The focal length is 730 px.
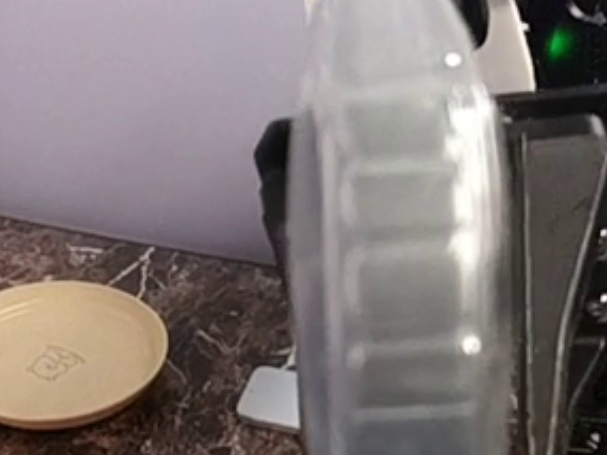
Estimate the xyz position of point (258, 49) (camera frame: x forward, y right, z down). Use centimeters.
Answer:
(77.2, -5.0, -19.0)

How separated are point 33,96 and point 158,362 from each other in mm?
446

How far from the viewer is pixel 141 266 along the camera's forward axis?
77.0cm

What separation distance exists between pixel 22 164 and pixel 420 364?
939mm

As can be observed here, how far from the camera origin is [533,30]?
264 mm

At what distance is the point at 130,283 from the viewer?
28.99 inches

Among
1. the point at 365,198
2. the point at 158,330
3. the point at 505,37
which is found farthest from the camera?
the point at 158,330

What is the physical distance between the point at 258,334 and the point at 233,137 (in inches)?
9.89

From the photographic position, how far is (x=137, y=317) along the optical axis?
0.643m

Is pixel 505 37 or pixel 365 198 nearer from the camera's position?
pixel 365 198

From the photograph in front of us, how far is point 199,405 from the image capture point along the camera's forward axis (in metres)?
0.578

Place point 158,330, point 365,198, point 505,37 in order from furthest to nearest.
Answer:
point 158,330 → point 505,37 → point 365,198

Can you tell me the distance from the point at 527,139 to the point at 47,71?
79.2 centimetres

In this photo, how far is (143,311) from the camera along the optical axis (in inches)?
25.33

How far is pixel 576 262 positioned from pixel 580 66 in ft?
0.490

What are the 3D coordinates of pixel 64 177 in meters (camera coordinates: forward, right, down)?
(0.898, -0.304, -0.060)

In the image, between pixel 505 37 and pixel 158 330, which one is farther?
pixel 158 330

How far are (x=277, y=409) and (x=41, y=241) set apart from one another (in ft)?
1.255

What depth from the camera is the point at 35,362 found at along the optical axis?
596 millimetres

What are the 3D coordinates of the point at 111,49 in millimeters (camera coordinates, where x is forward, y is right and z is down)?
(812, -225, -202)

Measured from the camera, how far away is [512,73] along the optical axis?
224mm

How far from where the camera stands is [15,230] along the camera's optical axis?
0.823 meters
